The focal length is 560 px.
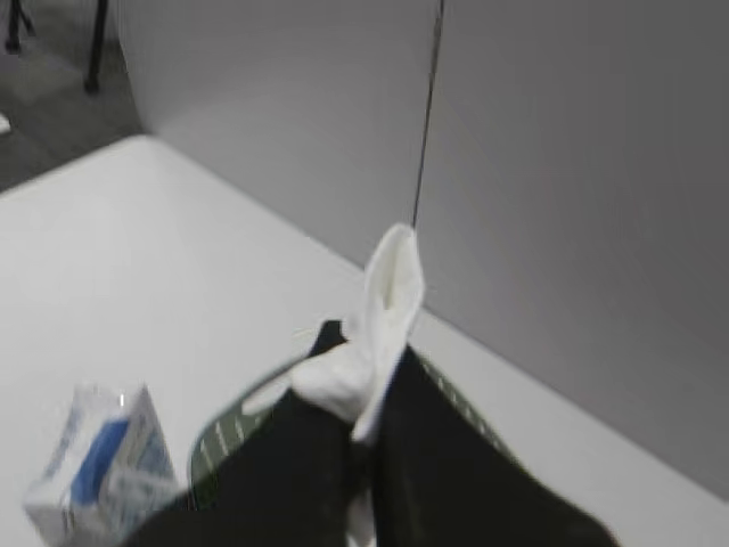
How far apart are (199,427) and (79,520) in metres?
0.131

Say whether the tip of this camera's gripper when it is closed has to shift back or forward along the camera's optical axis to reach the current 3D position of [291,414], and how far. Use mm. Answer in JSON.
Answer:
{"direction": "back", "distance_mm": 38}

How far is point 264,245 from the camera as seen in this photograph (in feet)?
1.648

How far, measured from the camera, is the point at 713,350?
0.317 m

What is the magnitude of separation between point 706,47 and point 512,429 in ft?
0.823

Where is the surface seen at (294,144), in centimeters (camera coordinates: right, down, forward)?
(-6.1, -9.2, 47.4)

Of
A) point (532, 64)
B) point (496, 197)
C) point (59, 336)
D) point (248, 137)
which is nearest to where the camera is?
point (532, 64)

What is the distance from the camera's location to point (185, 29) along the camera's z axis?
1.648ft

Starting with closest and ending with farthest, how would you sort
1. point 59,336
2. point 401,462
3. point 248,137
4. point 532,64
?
1. point 401,462
2. point 532,64
3. point 59,336
4. point 248,137

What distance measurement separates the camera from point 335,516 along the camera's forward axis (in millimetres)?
59

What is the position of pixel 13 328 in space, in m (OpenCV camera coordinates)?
(-0.272, 0.058, 0.433)

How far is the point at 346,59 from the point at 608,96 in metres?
0.180

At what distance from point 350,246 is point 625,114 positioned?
10.16 inches

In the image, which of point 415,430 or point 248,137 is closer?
point 415,430

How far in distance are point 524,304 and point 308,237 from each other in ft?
0.691

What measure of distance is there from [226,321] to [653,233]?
0.305m

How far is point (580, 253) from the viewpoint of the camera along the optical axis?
340 millimetres

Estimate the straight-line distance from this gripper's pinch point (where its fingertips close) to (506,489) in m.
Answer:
0.061

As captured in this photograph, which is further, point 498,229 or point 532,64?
point 498,229

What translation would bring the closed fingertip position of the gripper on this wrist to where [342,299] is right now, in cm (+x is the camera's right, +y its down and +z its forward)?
(-1.9, 1.3, 33.6)

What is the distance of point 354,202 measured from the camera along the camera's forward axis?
45.6cm

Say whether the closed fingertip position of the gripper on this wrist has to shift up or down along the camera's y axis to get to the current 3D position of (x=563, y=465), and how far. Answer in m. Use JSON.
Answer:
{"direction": "down", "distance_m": 0.110}

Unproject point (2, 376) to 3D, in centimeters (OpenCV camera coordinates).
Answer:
(-26.0, 8.9, 40.3)

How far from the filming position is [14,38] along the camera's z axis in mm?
1749

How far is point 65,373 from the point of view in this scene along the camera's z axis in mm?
406

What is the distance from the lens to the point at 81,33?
184.3 cm

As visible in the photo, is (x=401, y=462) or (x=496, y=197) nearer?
(x=401, y=462)
